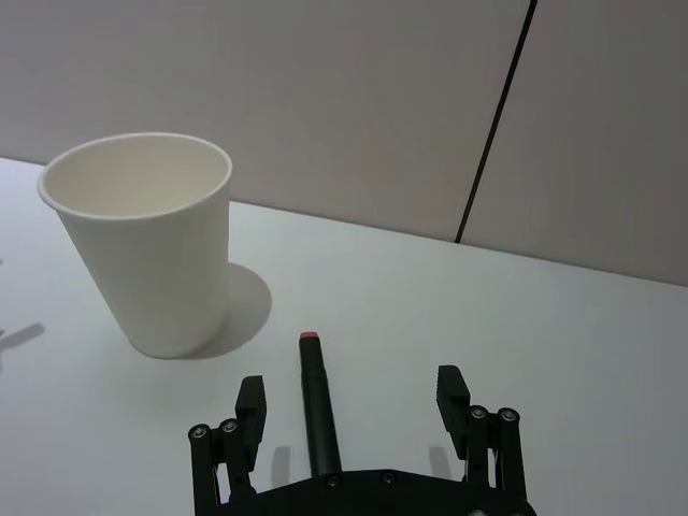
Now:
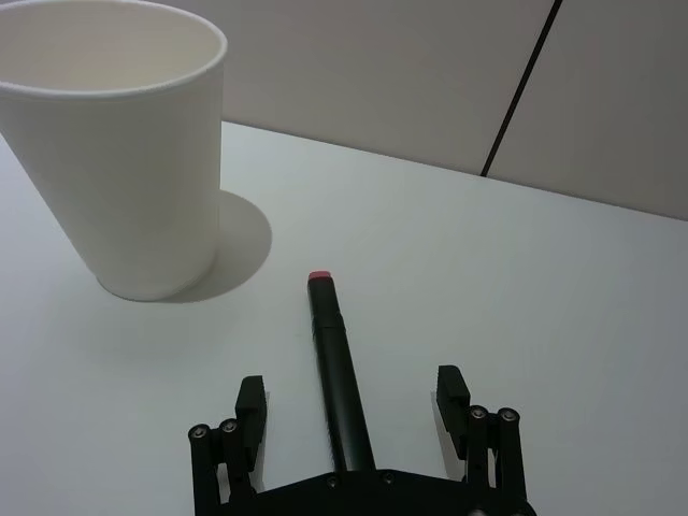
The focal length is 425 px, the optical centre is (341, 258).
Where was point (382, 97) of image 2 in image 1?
[364, 180]
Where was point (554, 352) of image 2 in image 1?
[508, 395]
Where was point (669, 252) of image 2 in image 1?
[617, 304]
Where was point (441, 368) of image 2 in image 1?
on the gripper
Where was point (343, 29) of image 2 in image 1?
[329, 130]
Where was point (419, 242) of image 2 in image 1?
[396, 302]
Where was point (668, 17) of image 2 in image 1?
[583, 118]
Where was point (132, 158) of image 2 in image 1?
[163, 255]
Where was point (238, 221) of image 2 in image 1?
[244, 289]
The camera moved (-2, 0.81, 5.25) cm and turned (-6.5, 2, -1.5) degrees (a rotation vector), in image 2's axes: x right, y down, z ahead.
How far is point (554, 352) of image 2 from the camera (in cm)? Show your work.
Match in image 1: (508, 395)
Lens distortion: small
Without the rotation = (508, 395) rotated by (6.5, -2, 1.5) degrees = (484, 346)
Parallax in x = 484 - 554 = -70 px
Pixels from centre = 484 - 341 = 143 px
Depth = (focal length · move right - pixels from centre · move ahead) / parallax = (425 · (-2) - 143 · 5.25) / (-70) = (-850 - 750.75) / (-70) = -1600.75 / (-70) = 22.9 cm
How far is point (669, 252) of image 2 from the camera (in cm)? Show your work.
Match in image 1: (617, 304)
Lens distortion: small
Without the rotation = (617, 304) rotated by (6.5, -2, 1.5) degrees = (594, 262)
Parallax in x = 594 - 669 = -75 px
Pixels from centre = 594 - 341 = 253 px
Depth = (focal length · move right - pixels from centre · move ahead) / parallax = (425 · (-2) - 253 · 5.25) / (-75) = (-850 - 1328.25) / (-75) = -2178.25 / (-75) = 29.0 cm
